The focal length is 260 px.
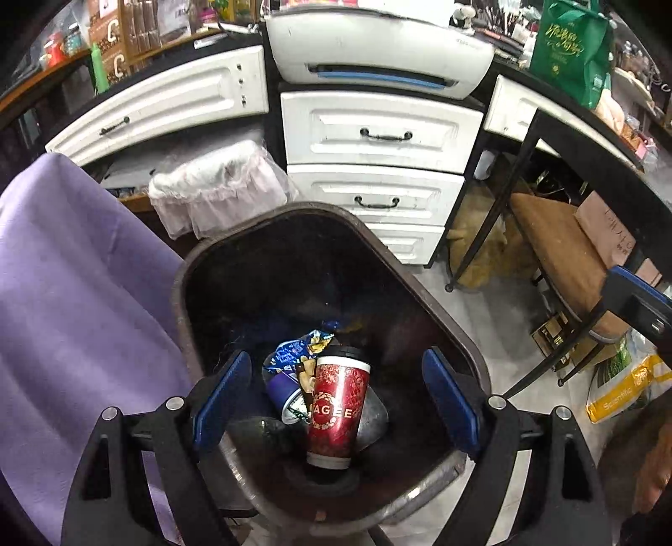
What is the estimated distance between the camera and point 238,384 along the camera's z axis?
9.2 cm

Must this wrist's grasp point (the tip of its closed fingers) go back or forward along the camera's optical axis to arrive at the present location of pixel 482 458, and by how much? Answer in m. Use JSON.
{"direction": "back", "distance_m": 0.083}

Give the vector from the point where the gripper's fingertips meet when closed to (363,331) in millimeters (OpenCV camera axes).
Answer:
(39, 37, 242)

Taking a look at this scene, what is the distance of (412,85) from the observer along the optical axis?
1.204 ft

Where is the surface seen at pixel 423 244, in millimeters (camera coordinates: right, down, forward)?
(265, -116, 749)

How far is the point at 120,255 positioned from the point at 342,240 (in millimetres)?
276

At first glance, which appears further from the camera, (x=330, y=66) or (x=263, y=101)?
(x=263, y=101)

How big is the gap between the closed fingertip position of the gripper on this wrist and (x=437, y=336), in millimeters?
123

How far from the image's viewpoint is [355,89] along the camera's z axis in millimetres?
388

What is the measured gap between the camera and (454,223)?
2.457 ft

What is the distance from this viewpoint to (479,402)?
6.9 cm

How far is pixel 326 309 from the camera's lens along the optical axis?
1.432 ft

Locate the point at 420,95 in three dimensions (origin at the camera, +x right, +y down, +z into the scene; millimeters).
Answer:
(165, -368, 391)

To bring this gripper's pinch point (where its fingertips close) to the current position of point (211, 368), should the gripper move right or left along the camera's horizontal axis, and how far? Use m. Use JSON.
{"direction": "left", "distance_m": 0.110}

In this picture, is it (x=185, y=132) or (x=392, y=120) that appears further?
(x=185, y=132)

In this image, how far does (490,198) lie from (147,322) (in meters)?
1.02

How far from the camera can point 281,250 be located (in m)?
0.31

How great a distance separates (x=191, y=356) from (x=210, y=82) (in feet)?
1.61

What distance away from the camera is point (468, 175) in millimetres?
547

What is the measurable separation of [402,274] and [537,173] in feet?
3.68

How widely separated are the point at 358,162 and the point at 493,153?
55.4 cm

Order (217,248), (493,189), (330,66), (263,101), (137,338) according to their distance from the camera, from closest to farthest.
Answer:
(137,338) → (217,248) → (330,66) → (263,101) → (493,189)

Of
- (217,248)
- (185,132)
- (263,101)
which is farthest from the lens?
(185,132)

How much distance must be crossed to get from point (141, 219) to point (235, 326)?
23.62 inches

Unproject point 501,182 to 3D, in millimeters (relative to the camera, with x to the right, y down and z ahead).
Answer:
(602, -363, 750)

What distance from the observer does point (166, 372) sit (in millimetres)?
164

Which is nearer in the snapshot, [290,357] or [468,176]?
[290,357]
